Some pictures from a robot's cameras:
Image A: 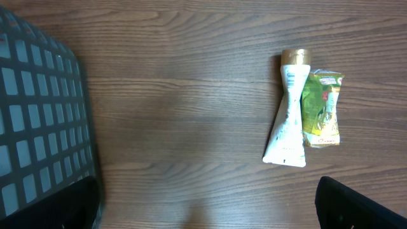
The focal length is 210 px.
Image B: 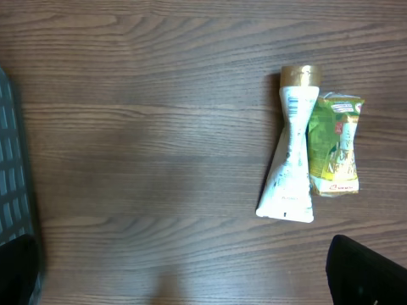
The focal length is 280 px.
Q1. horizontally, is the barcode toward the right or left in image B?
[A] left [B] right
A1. B

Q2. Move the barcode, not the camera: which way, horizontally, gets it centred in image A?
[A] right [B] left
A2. B

